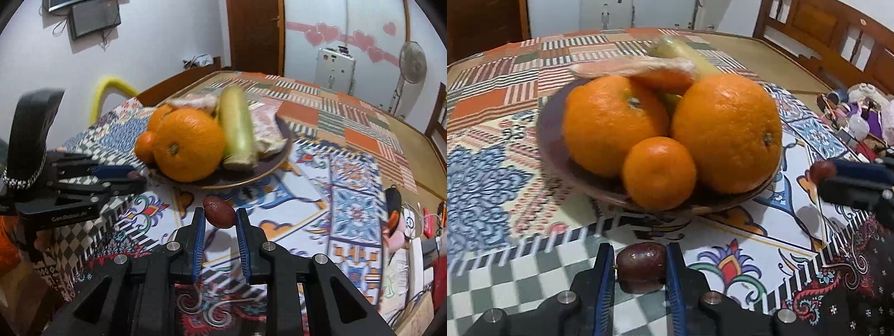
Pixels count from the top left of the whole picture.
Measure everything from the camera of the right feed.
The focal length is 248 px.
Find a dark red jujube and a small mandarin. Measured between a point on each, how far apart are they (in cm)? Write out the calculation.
Dark red jujube: pixel (640, 260), depth ≈ 11.3 cm
Small mandarin: pixel (658, 172), depth ≈ 10.5 cm
Difference in the image plane ≈ 4.1 cm
Depth difference = 11.3 − 10.5 = 0.8 cm
Distance = √(difference in the image plane² + depth difference²) = √(4.1² + 0.8²) = 4.2 cm
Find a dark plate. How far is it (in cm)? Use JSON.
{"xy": [557, 154], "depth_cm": 15.3}
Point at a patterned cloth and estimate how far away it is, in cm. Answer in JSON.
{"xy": [452, 203], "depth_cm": 14.7}
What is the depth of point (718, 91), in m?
0.11
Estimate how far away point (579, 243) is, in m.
0.14
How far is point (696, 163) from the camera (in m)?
0.12
